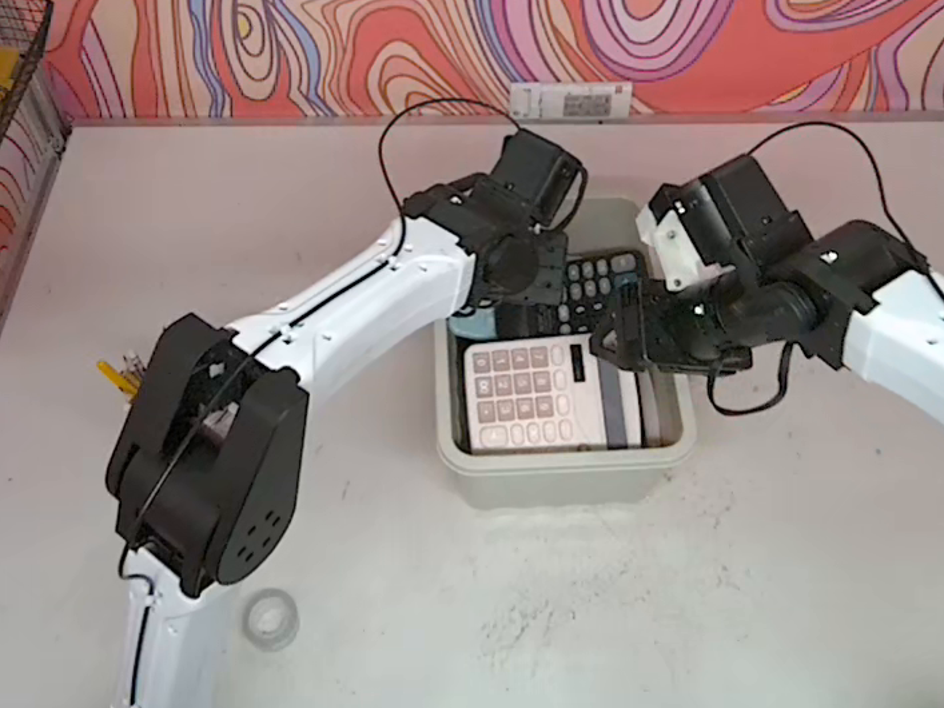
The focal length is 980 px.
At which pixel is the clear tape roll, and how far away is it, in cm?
(269, 616), 84.9 cm
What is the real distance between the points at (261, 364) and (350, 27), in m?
0.700
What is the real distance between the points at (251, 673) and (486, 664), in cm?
20.1
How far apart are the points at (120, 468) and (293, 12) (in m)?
0.708
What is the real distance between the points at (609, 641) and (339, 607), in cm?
23.7
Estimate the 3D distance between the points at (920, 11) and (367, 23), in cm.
65.6
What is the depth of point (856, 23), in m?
1.165
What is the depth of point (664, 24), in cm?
116.8
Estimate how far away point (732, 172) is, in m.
0.645
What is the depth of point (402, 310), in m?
0.612
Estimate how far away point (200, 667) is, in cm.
61.2
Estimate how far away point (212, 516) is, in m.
0.520
